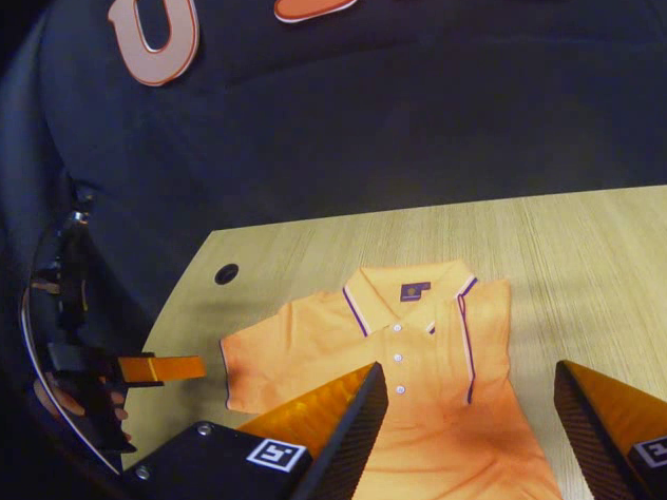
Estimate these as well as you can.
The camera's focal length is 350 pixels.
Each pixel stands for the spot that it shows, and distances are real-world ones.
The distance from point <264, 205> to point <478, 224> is 42.4cm.
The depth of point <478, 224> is 49.6cm.
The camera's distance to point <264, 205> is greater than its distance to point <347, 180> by 11.2cm.
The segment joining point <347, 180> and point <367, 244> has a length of 12.9cm.
